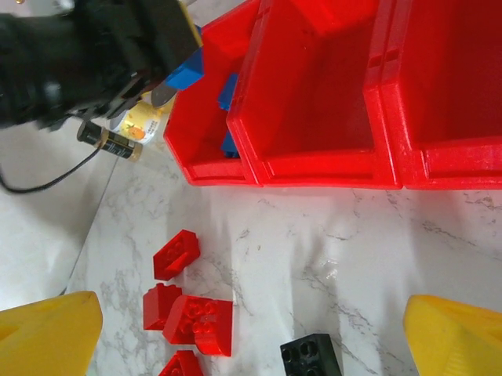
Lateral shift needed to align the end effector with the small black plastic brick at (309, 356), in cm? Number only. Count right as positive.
3.7

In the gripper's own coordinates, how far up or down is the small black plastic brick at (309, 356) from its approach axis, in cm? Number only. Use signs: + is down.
11.0

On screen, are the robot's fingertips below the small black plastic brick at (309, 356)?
no

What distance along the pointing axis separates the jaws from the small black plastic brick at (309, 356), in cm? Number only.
6.8

